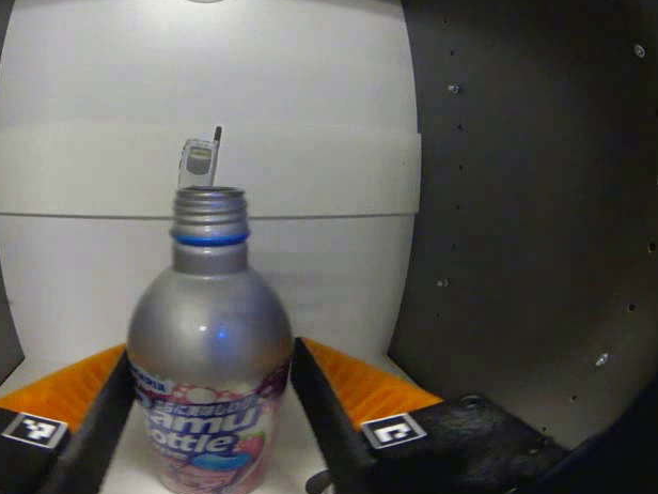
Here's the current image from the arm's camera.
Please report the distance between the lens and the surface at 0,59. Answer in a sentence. Along the camera's viewing axis, the surface at 0,59 is 0.126 m out.
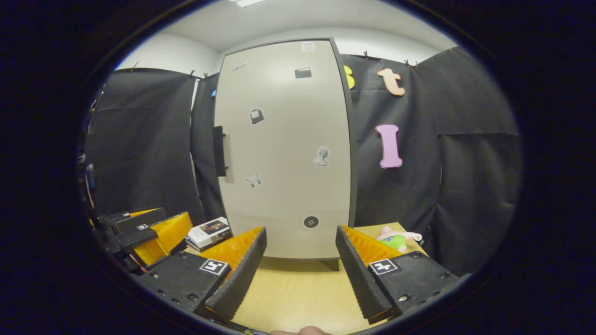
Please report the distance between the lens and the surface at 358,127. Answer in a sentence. Along the camera's viewing axis, the surface at 358,127 is 0.808 m out.
